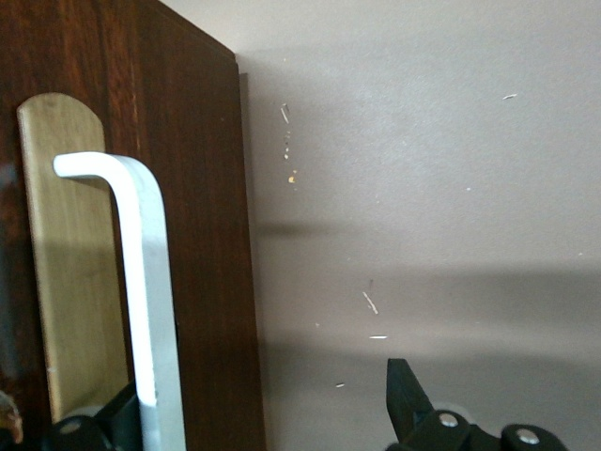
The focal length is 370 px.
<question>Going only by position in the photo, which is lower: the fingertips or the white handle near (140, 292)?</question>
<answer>the fingertips</answer>
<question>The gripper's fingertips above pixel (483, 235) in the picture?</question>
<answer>no</answer>
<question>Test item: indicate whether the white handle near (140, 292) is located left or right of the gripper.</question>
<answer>left</answer>
